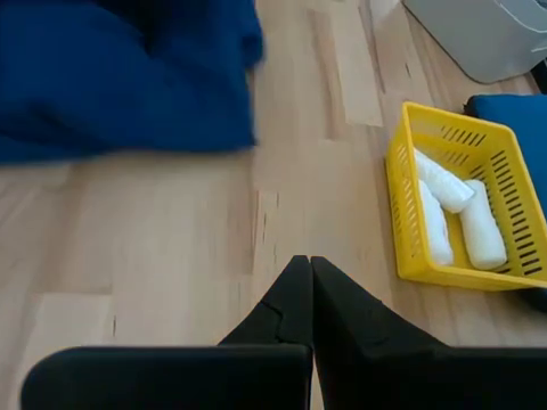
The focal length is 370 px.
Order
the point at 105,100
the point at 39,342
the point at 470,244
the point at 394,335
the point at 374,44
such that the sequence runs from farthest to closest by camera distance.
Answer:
the point at 374,44 → the point at 470,244 → the point at 105,100 → the point at 39,342 → the point at 394,335

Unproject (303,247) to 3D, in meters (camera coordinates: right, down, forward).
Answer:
(0.023, 0.033, 0.286)

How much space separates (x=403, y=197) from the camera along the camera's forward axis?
0.29 metres

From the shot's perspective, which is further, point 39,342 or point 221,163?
point 221,163

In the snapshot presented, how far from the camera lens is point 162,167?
0.29 meters

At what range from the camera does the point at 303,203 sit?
0.31 m

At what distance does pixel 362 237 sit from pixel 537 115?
8.48 inches

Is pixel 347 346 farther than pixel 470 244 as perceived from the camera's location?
No

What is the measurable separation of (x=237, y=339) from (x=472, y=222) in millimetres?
297

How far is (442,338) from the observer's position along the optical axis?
27.6 centimetres

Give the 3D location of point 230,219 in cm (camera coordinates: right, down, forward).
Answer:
(-3.3, 1.1, 28.3)

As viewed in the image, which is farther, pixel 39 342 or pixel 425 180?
pixel 425 180

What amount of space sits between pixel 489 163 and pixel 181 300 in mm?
297

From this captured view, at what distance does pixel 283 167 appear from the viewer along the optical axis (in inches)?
12.52

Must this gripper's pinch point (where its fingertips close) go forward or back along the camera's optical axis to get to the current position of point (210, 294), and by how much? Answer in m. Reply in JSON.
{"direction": "forward", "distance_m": 0.143}

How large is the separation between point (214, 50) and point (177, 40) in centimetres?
2.9

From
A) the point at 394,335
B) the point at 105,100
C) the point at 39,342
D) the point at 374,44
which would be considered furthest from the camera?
the point at 374,44

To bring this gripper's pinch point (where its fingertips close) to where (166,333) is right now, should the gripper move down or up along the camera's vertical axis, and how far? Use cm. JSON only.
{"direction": "down", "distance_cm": 6.2}

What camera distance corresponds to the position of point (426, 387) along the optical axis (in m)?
0.04

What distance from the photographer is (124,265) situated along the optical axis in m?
0.25

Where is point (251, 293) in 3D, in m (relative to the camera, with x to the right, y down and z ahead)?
(-0.016, 0.062, 0.259)

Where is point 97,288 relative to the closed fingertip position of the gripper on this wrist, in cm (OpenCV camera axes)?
(-12.5, 3.5, 12.8)

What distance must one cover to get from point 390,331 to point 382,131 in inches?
13.14

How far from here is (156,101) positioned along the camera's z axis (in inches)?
10.83

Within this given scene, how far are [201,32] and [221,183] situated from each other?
4.65 inches

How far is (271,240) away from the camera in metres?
0.28

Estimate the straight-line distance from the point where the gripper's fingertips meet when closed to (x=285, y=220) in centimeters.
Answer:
18.5
